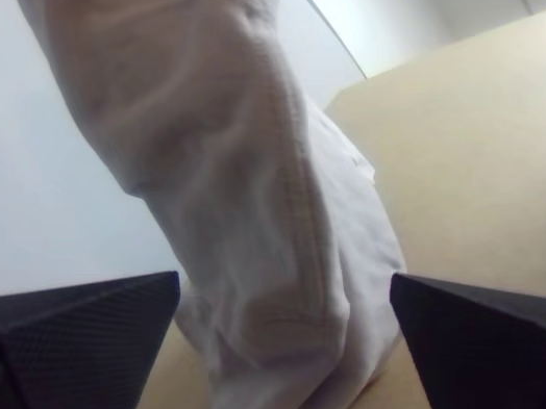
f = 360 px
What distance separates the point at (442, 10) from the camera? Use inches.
60.1 inches
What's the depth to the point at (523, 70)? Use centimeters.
35.1 centimeters
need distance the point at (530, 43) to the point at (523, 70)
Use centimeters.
8.5 centimeters
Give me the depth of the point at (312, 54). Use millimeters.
964 millimeters
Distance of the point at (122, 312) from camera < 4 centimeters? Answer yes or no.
no
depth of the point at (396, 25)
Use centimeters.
127.8 centimeters
